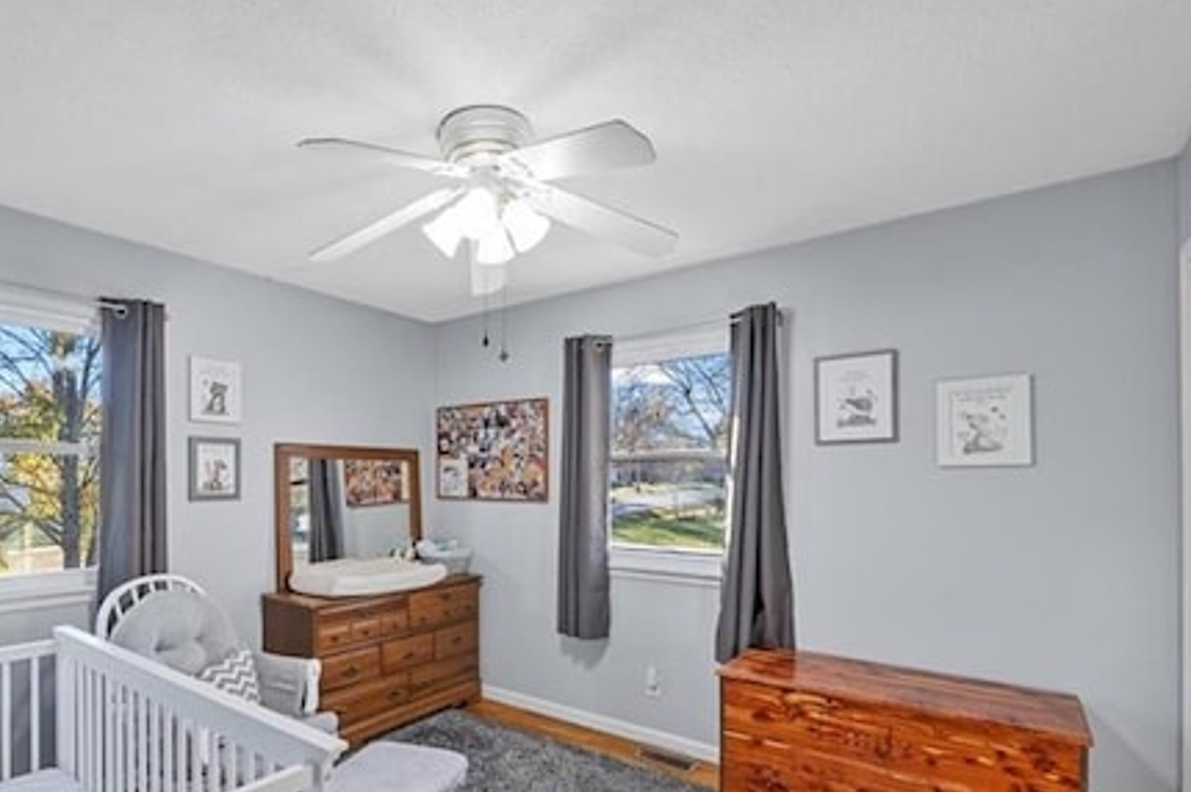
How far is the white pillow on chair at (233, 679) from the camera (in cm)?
268.8
